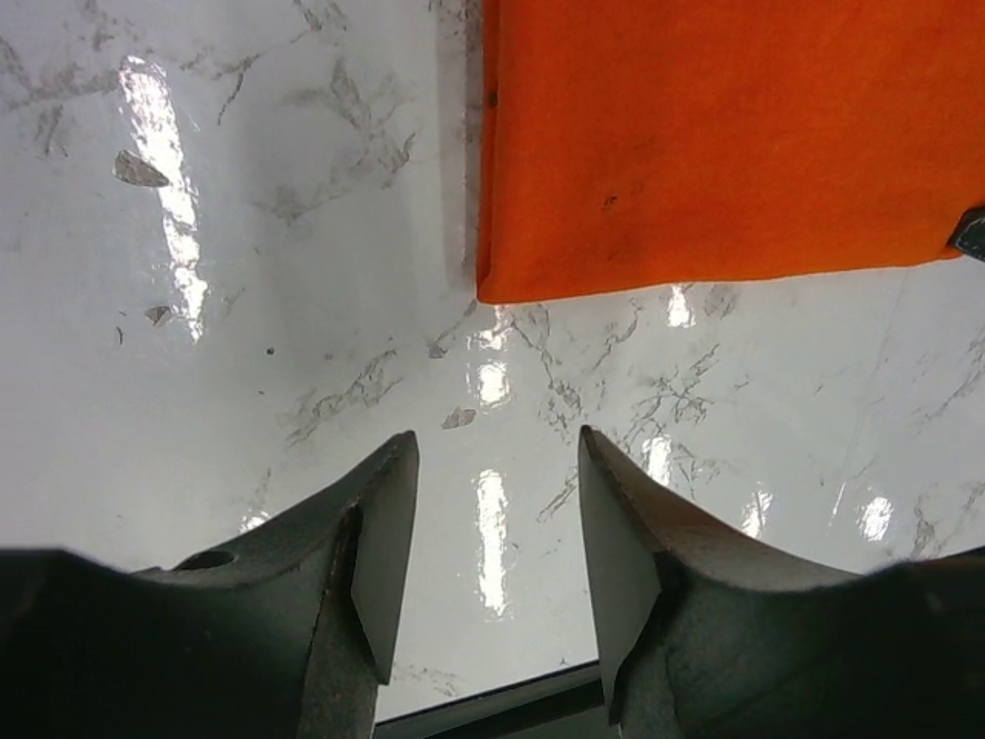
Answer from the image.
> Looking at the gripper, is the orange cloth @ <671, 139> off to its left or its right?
right
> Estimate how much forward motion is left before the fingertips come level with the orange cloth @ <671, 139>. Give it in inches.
2.4
